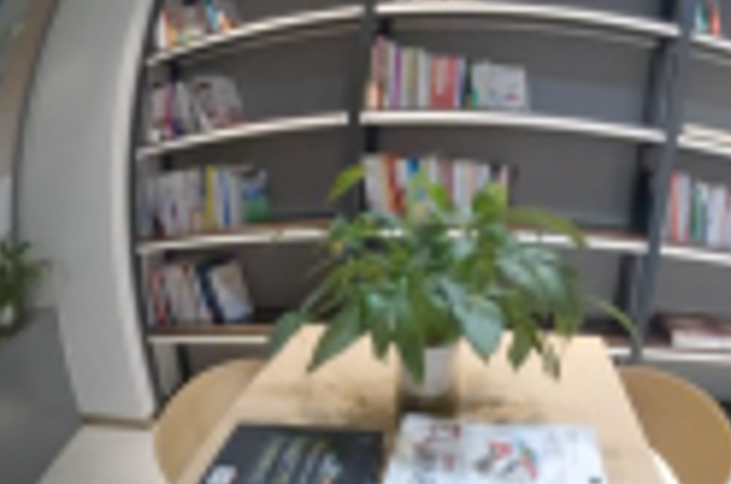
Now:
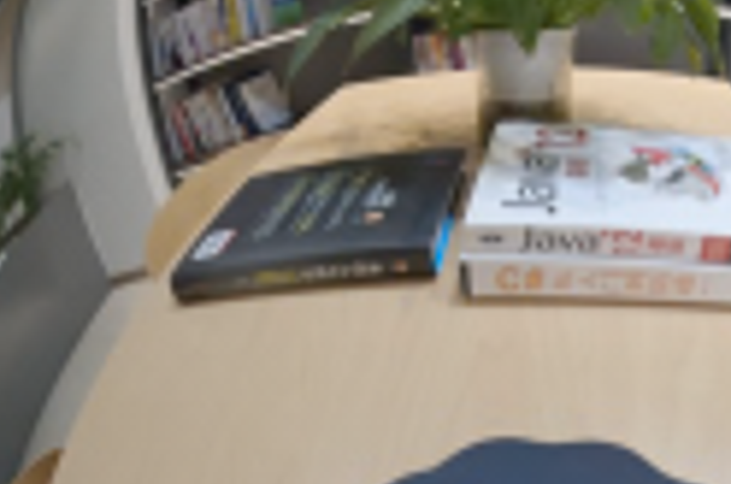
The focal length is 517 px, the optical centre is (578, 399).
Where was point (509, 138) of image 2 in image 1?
[411, 433]
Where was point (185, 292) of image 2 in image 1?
out of view
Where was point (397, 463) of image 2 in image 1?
out of view
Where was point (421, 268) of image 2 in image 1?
out of view
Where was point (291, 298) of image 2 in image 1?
out of view
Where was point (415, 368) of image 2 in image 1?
out of view
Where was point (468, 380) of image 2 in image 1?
out of view
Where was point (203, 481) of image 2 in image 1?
out of view
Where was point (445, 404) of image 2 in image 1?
out of view
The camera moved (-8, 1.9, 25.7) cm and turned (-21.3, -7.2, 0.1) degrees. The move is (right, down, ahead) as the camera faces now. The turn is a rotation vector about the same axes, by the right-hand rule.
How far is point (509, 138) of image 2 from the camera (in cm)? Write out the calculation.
Same point in image 1: (411, 433)
Lens distortion: too large to triangulate
Depth ≈ 40.1 cm
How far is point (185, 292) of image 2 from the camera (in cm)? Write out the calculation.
Same point in image 1: out of view, so can't triangulate
Depth ≈ 32.7 cm
